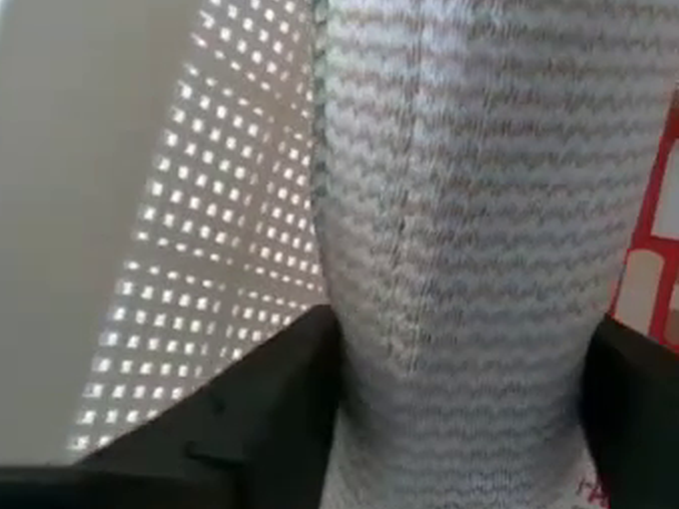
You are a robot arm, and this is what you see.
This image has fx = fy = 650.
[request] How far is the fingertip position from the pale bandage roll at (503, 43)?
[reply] 2.2 in
